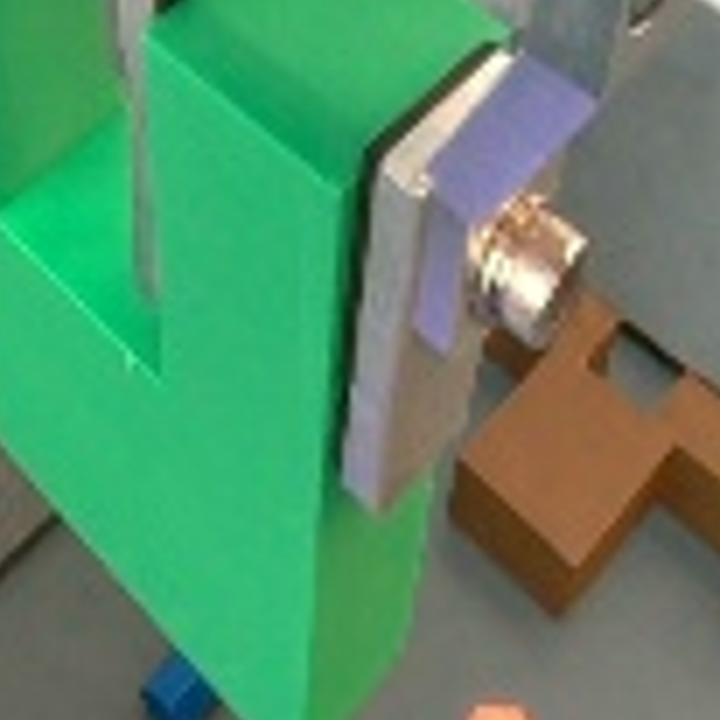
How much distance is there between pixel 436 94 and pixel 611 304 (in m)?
0.42

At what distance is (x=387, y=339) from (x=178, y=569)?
0.08m

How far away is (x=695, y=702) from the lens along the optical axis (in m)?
0.44

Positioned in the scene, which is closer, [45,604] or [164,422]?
[164,422]

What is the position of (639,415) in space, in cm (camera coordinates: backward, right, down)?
(-47.6, 11.5, 1.9)

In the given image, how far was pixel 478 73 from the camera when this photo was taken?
0.14 m

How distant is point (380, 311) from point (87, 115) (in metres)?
0.09

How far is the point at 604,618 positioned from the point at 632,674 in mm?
22

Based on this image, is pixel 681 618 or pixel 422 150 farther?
pixel 681 618

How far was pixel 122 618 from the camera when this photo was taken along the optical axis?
435 millimetres

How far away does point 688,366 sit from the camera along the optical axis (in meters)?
0.53

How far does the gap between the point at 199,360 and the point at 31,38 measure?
55mm

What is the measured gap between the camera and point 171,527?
189mm

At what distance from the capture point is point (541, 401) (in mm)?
475

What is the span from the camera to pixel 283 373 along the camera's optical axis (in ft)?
0.48

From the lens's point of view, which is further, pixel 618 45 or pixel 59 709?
pixel 59 709

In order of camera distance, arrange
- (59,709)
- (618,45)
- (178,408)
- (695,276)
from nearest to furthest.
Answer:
(618,45) → (178,408) → (59,709) → (695,276)

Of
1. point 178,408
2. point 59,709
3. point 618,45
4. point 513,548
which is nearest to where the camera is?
point 618,45

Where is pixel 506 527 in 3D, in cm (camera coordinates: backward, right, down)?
(-45.2, 5.9, 5.2)

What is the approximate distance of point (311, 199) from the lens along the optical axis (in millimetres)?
128

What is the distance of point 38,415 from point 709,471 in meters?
0.33

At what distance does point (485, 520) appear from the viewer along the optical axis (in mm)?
460

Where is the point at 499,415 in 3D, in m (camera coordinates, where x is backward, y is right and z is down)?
(-0.468, 0.057, 0.019)
